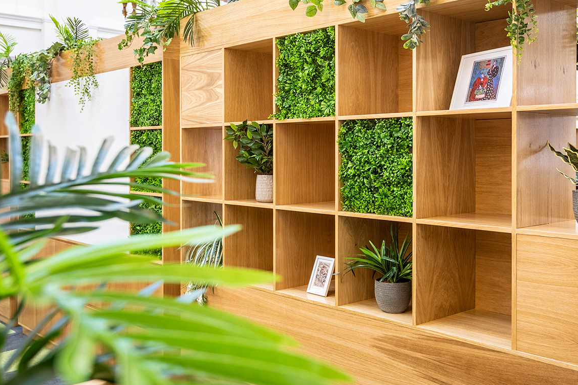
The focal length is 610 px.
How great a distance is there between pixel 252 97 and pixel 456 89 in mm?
1394

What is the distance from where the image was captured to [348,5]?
270 centimetres

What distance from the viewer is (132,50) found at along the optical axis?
4152 millimetres

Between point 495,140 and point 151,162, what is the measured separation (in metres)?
2.08

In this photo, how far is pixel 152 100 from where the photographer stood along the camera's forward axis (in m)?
3.99

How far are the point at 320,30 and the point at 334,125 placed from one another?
0.53 meters

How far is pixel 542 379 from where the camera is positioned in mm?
2146

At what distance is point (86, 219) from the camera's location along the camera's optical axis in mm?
908

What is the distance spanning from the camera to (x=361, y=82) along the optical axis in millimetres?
2887

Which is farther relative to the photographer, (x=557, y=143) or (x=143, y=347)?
(x=557, y=143)

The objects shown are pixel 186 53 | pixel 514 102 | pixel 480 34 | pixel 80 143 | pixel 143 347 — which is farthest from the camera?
pixel 80 143

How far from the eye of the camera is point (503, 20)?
262 cm

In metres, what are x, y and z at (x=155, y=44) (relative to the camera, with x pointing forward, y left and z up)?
(3.83, 0.84, 0.93)

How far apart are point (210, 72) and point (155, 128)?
0.67 m

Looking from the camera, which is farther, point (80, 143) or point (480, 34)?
point (80, 143)

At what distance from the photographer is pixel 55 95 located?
524cm

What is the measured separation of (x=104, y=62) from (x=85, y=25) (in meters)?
4.14

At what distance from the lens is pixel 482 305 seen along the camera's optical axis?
9.30 feet

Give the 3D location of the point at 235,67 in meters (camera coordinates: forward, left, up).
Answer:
(3.49, 0.31, 0.72)

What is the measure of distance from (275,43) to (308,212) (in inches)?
34.8

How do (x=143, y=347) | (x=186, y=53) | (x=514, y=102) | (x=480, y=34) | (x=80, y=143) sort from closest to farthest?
(x=143, y=347), (x=514, y=102), (x=480, y=34), (x=186, y=53), (x=80, y=143)

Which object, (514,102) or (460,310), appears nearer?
(514,102)

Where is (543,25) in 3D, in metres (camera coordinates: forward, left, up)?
(2.31, -1.00, 0.66)
